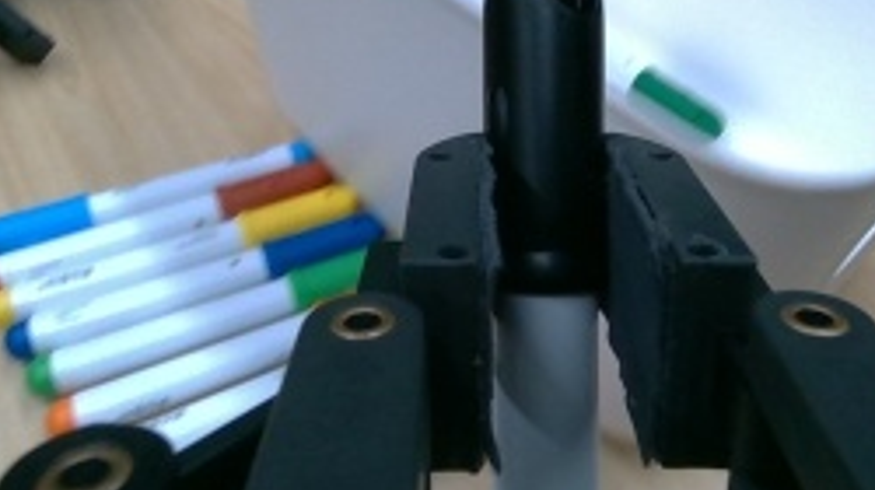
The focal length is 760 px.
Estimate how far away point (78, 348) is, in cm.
25.5
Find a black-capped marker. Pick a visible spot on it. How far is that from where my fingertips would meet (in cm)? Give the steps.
Where the fingertips would meet: at (542, 188), depth ≈ 11.2 cm
Black-capped marker: at (540, 92), depth ≈ 9.7 cm
Forward = object depth - fingertip depth = 9.7 - 11.2 = -1.5 cm
Right of the fingertips ≈ -0.1 cm
Down from the fingertips ≈ -1.3 cm
Straight-line distance = √(forward² + right² + down²) = √((-1.5)² + (-0.1)² + (-1.3)²) = 2.0 cm
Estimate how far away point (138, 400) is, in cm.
24.4
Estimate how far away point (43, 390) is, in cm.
25.0
